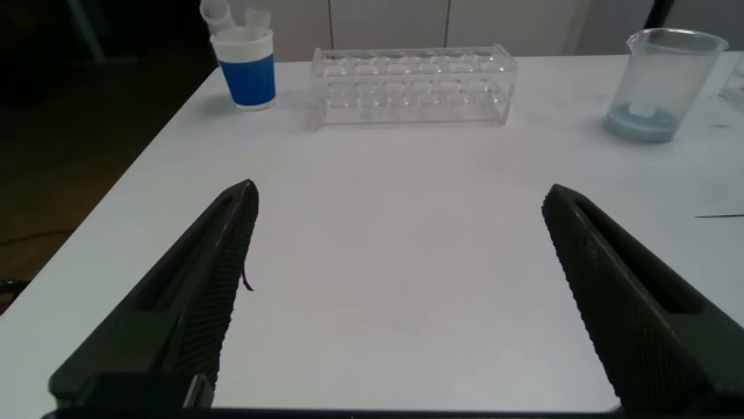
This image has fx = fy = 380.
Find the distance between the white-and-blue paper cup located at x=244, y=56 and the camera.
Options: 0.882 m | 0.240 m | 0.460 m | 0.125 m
0.460 m
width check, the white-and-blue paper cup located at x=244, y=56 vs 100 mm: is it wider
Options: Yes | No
No
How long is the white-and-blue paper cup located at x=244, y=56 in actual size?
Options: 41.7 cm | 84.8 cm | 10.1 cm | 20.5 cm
10.1 cm
